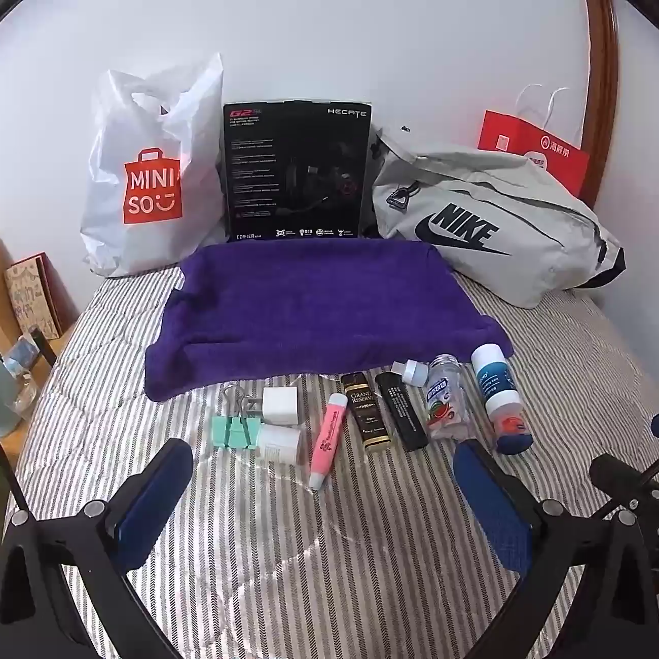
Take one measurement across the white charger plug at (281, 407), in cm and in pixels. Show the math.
Real size: about 2.9 cm
Endpoints: (261, 408), (298, 407)
Size in pixels = sqrt((298 - 261)^2 + (408 - 407)^2) = 37 px
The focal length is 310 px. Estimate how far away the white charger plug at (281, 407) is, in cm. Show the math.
Distance = focal length * real size / size in pixels = 310 * 2.9 / 37 = 24.3 cm
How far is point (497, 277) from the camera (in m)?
0.382
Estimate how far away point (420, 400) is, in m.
0.276
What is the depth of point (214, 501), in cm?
20.3
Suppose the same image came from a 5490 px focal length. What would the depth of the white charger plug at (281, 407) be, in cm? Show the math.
Distance = focal length * real size / size in pixels = 5490 * 2.9 / 37 = 430.3 cm
